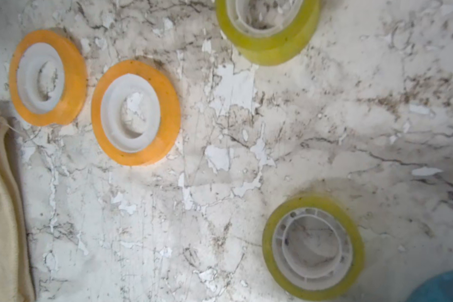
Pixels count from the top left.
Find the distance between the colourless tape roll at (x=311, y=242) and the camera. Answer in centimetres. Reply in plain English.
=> The colourless tape roll at (x=311, y=242) sits about 13.3 centimetres away.
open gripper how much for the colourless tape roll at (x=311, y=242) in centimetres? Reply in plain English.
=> Roughly 4.4 centimetres.
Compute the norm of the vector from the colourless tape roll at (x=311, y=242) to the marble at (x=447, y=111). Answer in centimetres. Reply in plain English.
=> Roughly 8.2 centimetres in a straight line.
